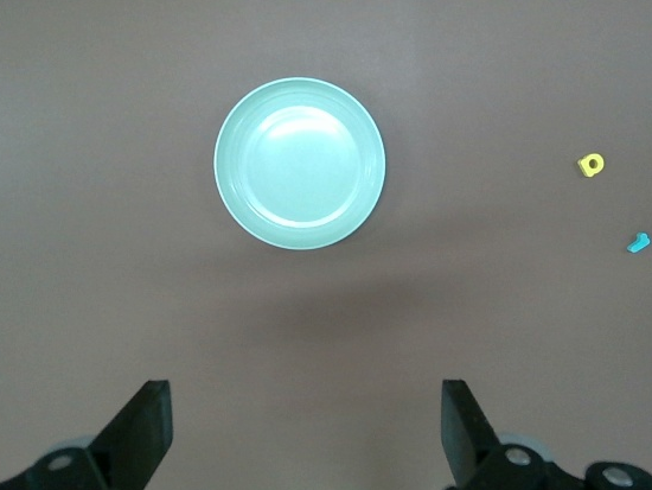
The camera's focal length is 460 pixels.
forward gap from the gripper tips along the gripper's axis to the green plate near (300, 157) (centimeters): 39.2
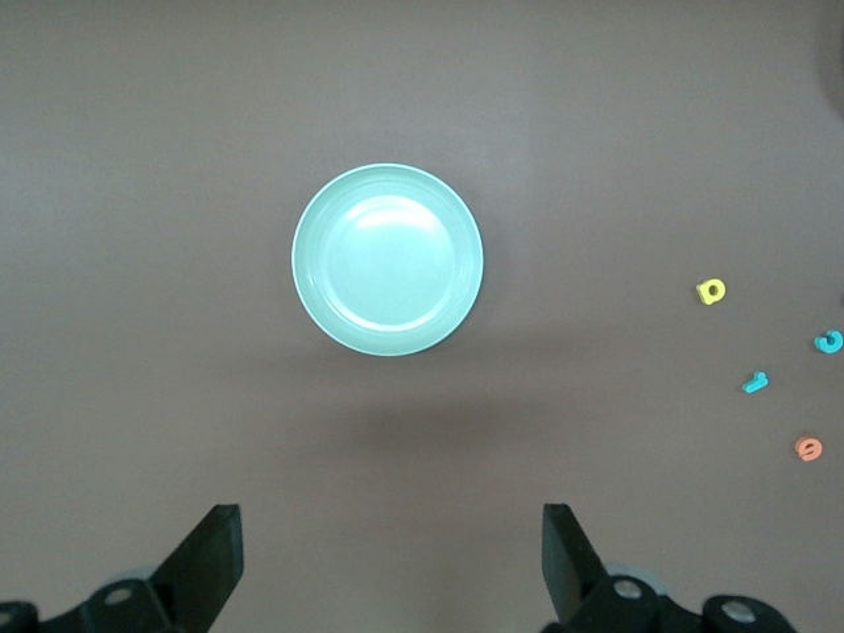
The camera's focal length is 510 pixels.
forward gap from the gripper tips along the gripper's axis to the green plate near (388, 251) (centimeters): 38.9
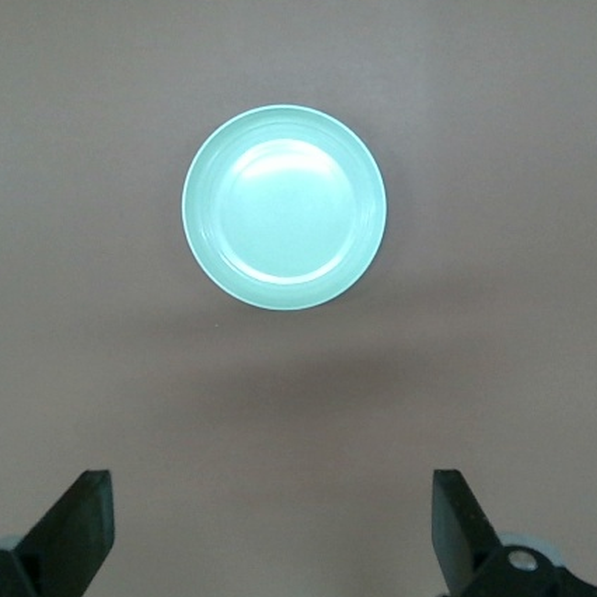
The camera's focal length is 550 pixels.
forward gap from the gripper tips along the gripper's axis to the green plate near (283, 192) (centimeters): 38.8
